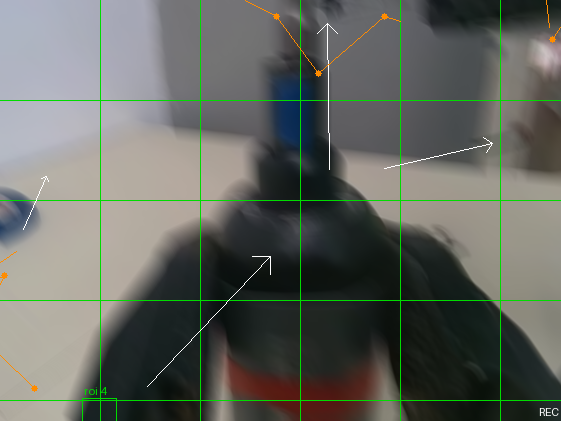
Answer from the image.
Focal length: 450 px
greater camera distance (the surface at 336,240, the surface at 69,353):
The surface at 69,353
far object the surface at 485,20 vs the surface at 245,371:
The surface at 485,20
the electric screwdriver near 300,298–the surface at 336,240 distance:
1.1cm
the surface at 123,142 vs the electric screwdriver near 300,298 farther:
The surface at 123,142
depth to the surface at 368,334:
8.3cm
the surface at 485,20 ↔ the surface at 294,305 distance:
9.8cm
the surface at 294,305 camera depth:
7.5cm
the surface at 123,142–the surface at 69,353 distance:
50.0cm
